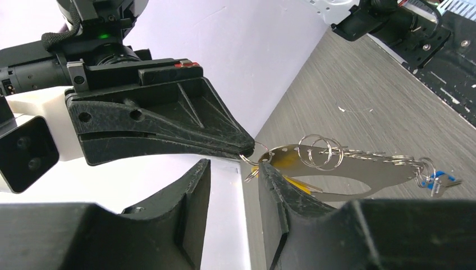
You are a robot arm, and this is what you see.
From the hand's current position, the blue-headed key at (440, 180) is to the right.
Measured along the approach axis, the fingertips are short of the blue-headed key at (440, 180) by 4 inches.
